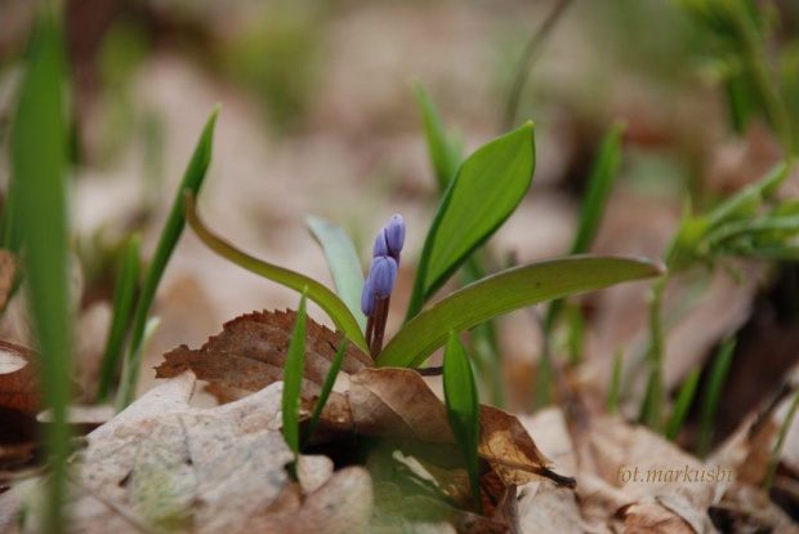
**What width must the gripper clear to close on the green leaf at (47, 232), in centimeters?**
0.9

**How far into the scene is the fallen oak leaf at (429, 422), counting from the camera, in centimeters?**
23.0

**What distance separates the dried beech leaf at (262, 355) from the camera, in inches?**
9.4

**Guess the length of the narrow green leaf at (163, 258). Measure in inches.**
2.8

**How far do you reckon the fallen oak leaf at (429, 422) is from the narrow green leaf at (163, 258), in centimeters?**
7.5

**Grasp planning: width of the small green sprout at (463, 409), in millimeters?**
6

